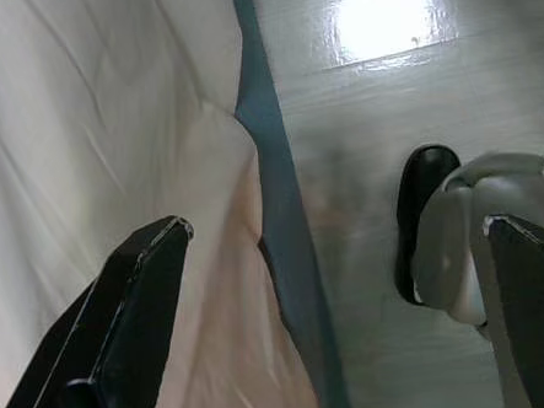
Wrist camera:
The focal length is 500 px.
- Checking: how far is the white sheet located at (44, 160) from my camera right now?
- approx. 17.2 cm
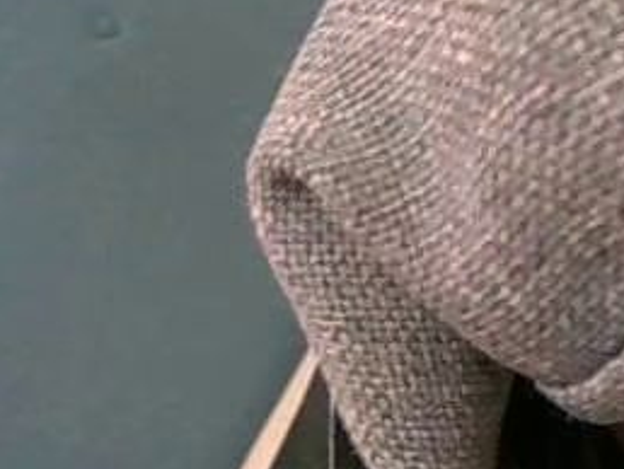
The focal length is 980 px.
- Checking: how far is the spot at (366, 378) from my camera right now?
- approx. 7.2 cm
